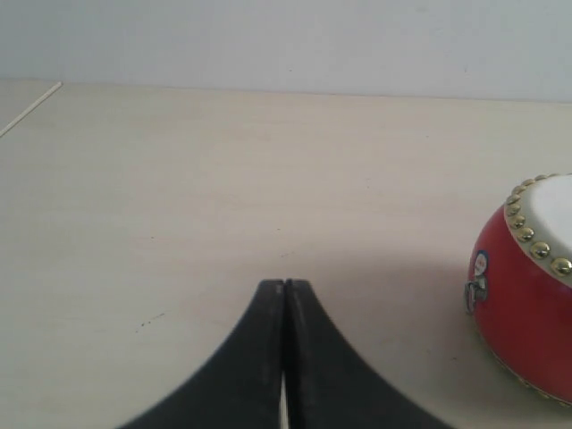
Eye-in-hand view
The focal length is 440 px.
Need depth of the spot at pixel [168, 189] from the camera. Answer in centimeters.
Approximately 45.3 centimeters.
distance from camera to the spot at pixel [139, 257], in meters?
Approximately 0.372 meters.
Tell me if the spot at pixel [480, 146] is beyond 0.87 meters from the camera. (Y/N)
N.
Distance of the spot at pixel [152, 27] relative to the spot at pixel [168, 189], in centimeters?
Approximately 29.7 centimeters.
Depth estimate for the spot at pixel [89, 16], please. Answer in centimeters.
Approximately 62.2 centimeters.
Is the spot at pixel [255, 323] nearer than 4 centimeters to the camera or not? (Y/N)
N.
